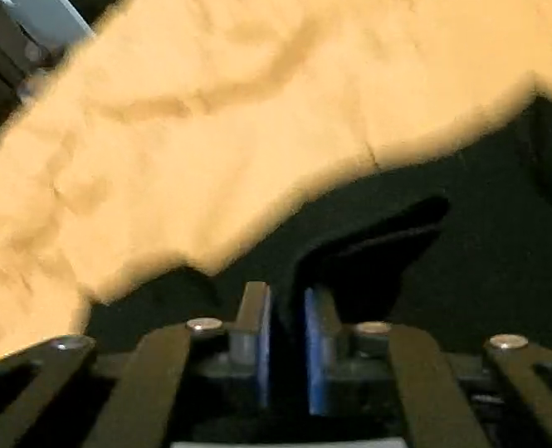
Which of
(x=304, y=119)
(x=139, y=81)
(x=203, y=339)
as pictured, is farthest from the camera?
(x=139, y=81)

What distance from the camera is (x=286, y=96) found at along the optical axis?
522 mm

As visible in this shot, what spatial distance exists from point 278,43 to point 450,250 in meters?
0.32

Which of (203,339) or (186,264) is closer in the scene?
(203,339)

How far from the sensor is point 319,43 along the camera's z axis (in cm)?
55.8

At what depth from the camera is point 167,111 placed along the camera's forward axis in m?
0.62

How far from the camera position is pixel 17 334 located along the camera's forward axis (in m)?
0.52

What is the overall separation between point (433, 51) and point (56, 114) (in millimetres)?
449

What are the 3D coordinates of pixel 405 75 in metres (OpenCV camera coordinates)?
(0.102, -0.116, 0.470)

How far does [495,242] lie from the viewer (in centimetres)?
33.0

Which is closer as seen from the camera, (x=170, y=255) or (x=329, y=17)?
(x=170, y=255)

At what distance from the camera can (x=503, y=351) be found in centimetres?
8.8

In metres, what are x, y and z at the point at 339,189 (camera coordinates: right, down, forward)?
(0.043, -0.023, 0.416)

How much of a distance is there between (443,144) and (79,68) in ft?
1.71

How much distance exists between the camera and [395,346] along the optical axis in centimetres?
9.3

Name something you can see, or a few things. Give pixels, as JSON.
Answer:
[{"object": "black cloth", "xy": [363, 246]}]

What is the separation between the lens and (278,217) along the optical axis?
43.1 centimetres
